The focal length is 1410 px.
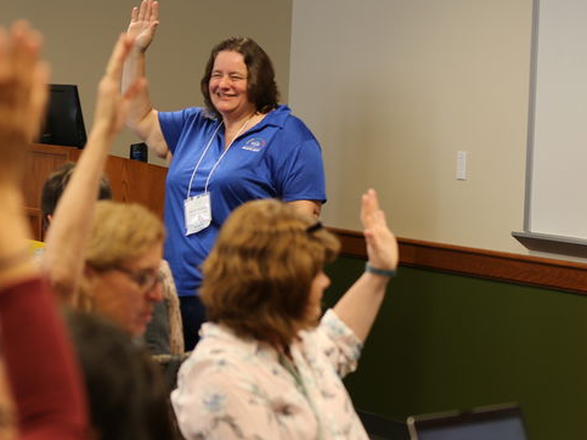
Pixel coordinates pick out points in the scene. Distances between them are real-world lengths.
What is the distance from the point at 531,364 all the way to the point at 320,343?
9.48 ft

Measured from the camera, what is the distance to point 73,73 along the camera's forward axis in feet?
24.3

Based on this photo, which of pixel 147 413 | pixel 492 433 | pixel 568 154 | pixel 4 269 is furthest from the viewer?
pixel 568 154

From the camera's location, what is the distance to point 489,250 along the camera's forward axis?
20.8 feet

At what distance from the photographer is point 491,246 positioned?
636 centimetres

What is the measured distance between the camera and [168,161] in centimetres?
750

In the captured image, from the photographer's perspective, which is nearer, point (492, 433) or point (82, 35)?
point (492, 433)

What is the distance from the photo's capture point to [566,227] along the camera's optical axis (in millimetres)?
5919

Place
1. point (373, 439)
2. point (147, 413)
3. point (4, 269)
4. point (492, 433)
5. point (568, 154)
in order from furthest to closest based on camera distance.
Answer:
point (373, 439) → point (568, 154) → point (492, 433) → point (147, 413) → point (4, 269)

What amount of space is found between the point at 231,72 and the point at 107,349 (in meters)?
3.96

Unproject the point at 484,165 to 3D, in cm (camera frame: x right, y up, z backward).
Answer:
(87, 25, -638)

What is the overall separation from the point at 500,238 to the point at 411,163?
683mm

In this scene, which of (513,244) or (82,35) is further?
(82,35)

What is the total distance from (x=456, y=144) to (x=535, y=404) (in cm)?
127

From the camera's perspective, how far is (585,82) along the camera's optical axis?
584 cm

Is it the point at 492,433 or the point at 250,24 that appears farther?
the point at 250,24

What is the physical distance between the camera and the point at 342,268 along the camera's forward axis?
729 centimetres

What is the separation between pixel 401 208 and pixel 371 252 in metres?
3.26

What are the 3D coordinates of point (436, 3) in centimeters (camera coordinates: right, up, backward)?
(68, 103, -666)

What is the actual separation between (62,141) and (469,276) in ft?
6.33

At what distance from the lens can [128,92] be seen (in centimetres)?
298

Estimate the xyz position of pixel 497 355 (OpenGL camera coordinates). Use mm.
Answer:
(922, -614, -6315)

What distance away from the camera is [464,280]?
6.48 metres
